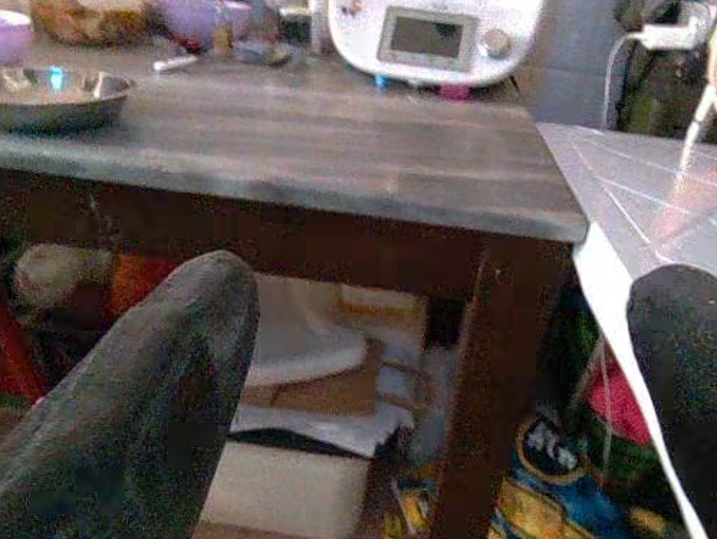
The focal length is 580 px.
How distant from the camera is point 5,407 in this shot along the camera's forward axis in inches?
43.52

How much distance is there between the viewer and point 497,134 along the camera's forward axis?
1.899 ft

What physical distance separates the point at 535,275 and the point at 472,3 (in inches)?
17.33

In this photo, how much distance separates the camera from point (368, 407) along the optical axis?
0.825m

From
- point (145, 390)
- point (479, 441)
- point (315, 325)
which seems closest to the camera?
point (145, 390)

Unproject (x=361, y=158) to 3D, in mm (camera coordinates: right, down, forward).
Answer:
(3, -89, 466)

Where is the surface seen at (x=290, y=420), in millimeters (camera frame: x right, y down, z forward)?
(-92, 207, 814)

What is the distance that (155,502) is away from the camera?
0.066 metres

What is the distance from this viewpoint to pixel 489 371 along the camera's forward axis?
0.472 m

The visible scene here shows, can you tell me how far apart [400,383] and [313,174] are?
52.6 centimetres

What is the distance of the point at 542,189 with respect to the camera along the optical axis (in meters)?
0.431

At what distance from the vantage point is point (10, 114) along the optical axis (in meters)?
0.440

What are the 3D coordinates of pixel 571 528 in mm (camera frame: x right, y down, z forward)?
(266, 324, 718)

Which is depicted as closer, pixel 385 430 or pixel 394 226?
pixel 394 226

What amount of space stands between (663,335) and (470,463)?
47.4 centimetres

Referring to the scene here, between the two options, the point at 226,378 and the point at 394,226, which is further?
the point at 394,226

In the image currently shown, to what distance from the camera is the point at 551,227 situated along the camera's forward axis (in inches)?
15.59

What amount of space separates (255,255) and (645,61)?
0.657 meters

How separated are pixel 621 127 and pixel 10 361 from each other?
948 millimetres

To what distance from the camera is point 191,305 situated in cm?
7.9

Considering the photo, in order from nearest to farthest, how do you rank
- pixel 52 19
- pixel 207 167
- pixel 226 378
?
pixel 226 378 → pixel 207 167 → pixel 52 19

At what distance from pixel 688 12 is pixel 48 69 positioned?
0.712m

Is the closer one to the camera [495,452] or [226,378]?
[226,378]
